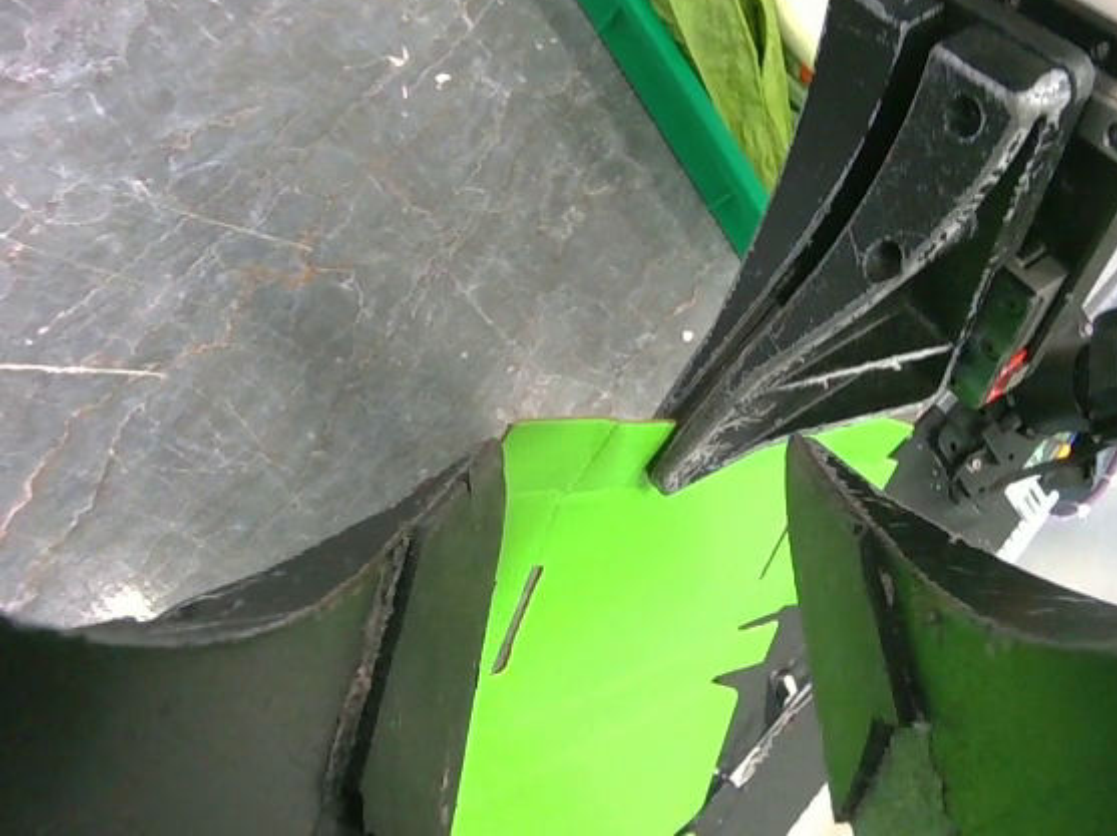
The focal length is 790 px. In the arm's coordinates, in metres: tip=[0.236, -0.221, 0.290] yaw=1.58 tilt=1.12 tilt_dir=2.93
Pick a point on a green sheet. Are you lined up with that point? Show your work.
Green sheet: at (604, 714)
Going straight down, the gripper lands at: (587, 468)
Error right in the picture ~ 0.038 m
Error up in the picture ~ -0.074 m
Picture right, in the arm's axes = (cos(yaw), sin(yaw)) = (cos(1.58), sin(1.58)) = (-0.009, 1.000)
Picture up, in the arm's axes = (-sin(yaw), cos(yaw)) = (-1.000, -0.009)
Move = error right * picture right + error up * picture up = 0.038 * (-0.009, 1.000) + (-0.074) * (-1.000, -0.009) = (0.074, 0.039) m
Goal = tip + move = (0.236, -0.221) + (0.074, 0.039) = (0.310, -0.182) m
Length of the move = sqrt(0.074**2 + 0.039**2) = 0.084 m
Lined up (within 0.02 m)? 0.084 >= 0.02, so no
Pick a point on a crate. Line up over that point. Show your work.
Crate: at (674, 99)
Going straight down, the gripper lands at: (587, 468)
Error right in the picture ~ 0.125 m
Error up in the picture ~ 0.227 m
Picture right, in the arm's axes = (cos(yaw), sin(yaw)) = (cos(1.58), sin(1.58)) = (-0.009, 1.000)
Picture up, in the arm's axes = (-sin(yaw), cos(yaw)) = (-1.000, -0.009)
Move = error right * picture right + error up * picture up = 0.125 * (-0.009, 1.000) + 0.227 * (-1.000, -0.009) = (-0.228, 0.123) m
Goal = tip + move = (0.236, -0.221) + (-0.228, 0.123) = (0.008, -0.098) m
Length of the move = sqrt((-0.228)**2 + 0.123**2) = 0.259 m
Lined up to begin with (within 0.02 m)? 0.259 >= 0.02, so no
